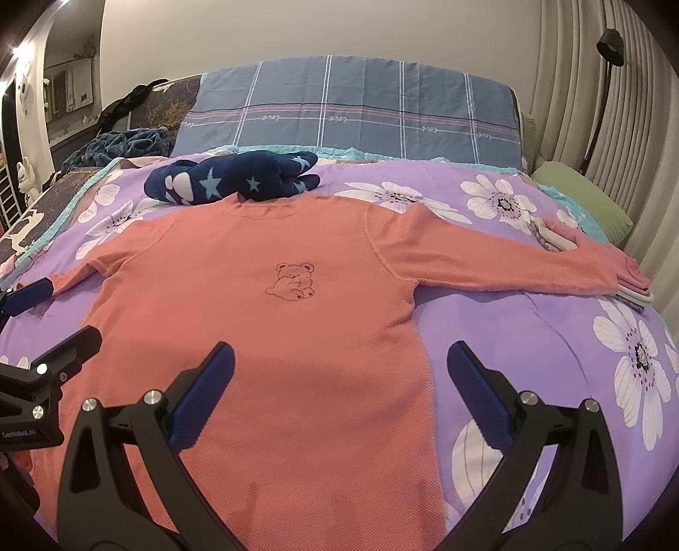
How far is it from the spot at pixel (374, 374) over to the spot at pixel (402, 384)?
1: 2 centimetres
2: 1 centimetre
Answer: 1
Give me the depth of the spot at pixel (374, 374).
1: 39 centimetres
2: 19 centimetres
Answer: 2
How far from the camera would you say the spot at pixel (489, 462) is?
1: 7 centimetres
2: 44 centimetres
3: 13 centimetres
4: 24 centimetres
Answer: 3
Which is nearest the camera out of the spot at pixel (381, 437) and the spot at pixel (412, 73)?
1: the spot at pixel (412, 73)
2: the spot at pixel (381, 437)
Answer: 2
From the camera, how far is the spot at pixel (496, 311)?
1: 79 centimetres
2: 23 centimetres
3: 43 centimetres
4: 147 centimetres
Answer: 2
